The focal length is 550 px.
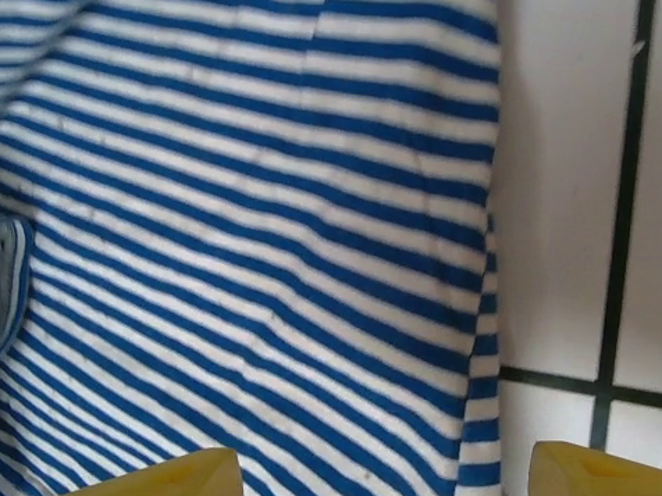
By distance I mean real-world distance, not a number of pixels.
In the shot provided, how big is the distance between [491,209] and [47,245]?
0.173m

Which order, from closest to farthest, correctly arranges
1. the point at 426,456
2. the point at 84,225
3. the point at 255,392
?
the point at 426,456 < the point at 255,392 < the point at 84,225

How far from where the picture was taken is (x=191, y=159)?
0.182 m

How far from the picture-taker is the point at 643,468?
73 millimetres

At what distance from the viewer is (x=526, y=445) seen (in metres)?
0.133

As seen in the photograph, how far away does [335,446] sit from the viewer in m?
0.159

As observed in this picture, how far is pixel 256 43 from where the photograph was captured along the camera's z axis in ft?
0.550

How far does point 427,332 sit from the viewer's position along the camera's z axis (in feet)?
0.466

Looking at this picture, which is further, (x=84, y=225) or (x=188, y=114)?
(x=84, y=225)

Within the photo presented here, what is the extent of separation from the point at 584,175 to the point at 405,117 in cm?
4.7

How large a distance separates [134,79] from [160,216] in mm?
47

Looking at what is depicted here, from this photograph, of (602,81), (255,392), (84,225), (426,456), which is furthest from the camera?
(84,225)

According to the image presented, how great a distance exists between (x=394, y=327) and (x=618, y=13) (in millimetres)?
92

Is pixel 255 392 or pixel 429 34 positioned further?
pixel 255 392

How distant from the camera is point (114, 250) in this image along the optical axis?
0.664 feet

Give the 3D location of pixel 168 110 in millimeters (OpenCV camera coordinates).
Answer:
(-53, -45, 186)

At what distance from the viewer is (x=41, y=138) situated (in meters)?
0.220

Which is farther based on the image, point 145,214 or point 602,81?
point 145,214

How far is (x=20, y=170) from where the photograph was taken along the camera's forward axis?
0.744 ft

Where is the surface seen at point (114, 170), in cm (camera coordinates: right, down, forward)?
(-7.6, -2.7, 20.0)

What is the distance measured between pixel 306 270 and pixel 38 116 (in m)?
0.133

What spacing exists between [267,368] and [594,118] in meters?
0.115

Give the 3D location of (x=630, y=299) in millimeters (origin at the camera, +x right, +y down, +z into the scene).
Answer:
(68, 12, 120)
